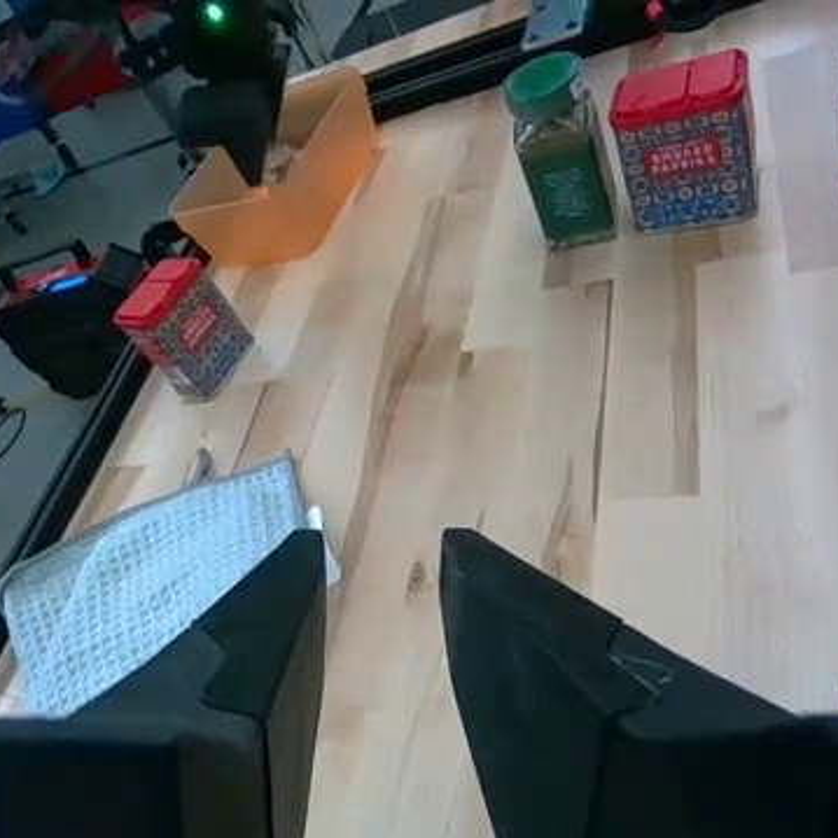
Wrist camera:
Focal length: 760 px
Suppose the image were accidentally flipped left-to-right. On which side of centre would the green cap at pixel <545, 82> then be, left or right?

Left.

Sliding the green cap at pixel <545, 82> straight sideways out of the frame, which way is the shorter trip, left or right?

Right.

